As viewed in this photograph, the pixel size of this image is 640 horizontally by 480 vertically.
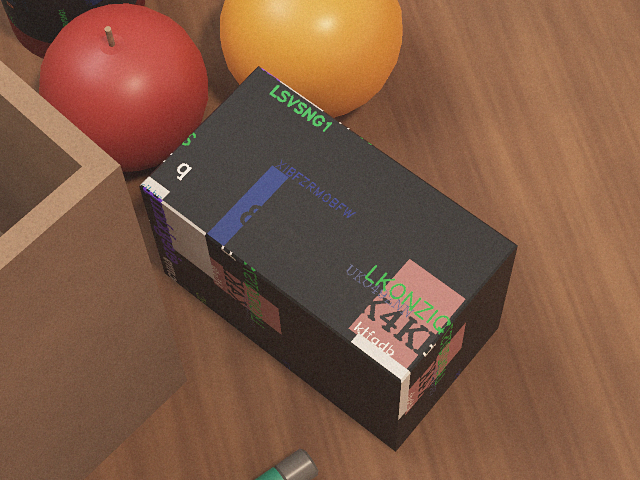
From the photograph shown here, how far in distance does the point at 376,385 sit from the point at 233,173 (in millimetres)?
91

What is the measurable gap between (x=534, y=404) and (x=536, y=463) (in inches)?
0.92

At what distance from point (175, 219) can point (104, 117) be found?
0.064 m

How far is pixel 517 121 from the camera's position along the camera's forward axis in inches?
23.07

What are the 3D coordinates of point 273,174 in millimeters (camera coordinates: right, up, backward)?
(-17, 23, -491)

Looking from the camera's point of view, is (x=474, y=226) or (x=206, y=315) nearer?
(x=474, y=226)

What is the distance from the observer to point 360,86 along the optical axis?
1.800ft

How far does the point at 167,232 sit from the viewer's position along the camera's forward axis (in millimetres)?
511

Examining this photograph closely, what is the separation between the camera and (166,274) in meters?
0.557

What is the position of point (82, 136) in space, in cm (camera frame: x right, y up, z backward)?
(-6.7, 2.9, -39.0)

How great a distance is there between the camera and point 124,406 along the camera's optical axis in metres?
0.504

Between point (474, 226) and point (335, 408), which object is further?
point (335, 408)

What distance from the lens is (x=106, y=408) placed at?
49.2cm

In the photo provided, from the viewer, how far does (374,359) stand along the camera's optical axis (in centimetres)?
45.9

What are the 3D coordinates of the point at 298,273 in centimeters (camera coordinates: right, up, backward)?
(-0.7, -1.2, -47.4)

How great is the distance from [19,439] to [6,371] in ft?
0.154

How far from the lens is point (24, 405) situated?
0.438m

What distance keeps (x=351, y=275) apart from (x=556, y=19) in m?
0.198

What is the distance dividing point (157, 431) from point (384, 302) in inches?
4.56

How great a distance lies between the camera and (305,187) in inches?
19.24

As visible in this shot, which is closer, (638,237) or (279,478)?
(279,478)
